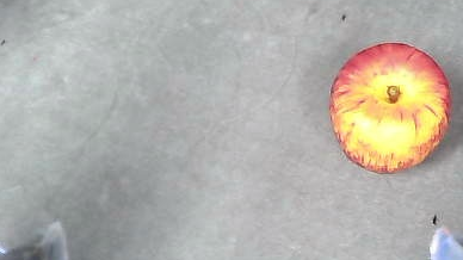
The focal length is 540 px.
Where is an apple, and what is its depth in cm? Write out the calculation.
Location: (389, 105)
Endpoints: (390, 43), (390, 172)
Span in the image = 172 − 43 = 129 px
Physical span ≈ 7.5 cm
Distance = focal length × physical span / span in the image = 540 × 7.5 / 129 = 31.4 cm
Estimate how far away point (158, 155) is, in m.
0.395
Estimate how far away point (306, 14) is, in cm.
41.3
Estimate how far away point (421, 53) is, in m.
0.308
